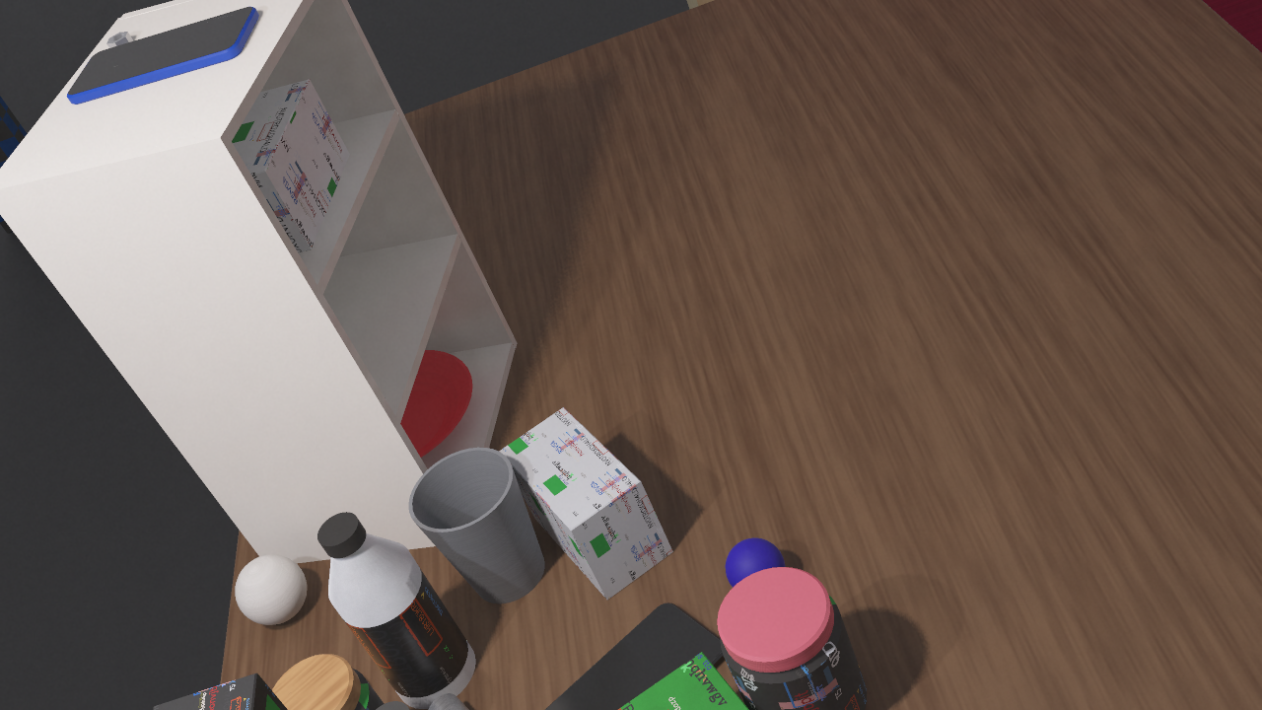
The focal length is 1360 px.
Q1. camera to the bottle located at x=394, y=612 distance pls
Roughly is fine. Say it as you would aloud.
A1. ninety-four centimetres

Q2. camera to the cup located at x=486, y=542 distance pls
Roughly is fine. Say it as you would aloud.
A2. one hundred centimetres

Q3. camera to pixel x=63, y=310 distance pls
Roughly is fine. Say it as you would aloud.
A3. three hundred thirteen centimetres

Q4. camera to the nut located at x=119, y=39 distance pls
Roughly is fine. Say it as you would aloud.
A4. one hundred four centimetres

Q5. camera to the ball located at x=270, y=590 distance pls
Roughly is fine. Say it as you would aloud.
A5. one hundred eight centimetres

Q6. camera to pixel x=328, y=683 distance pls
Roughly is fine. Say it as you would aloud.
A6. eighty-eight centimetres

